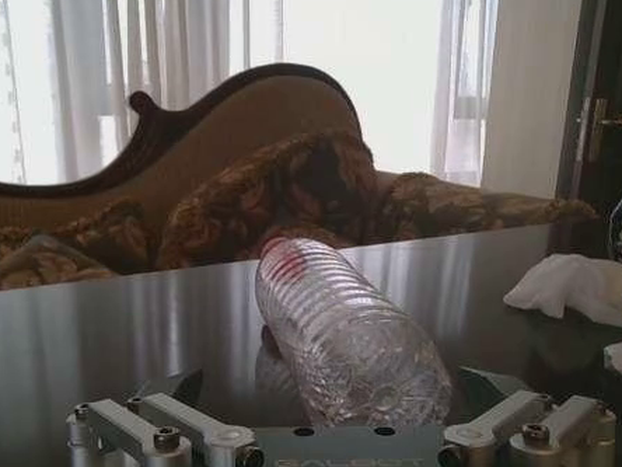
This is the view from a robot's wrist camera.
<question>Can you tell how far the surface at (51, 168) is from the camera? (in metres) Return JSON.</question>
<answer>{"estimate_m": 2.05}</answer>
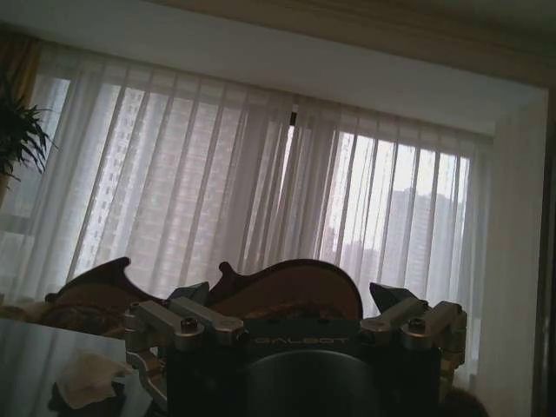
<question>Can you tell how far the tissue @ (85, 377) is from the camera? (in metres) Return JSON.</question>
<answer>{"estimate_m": 0.41}</answer>
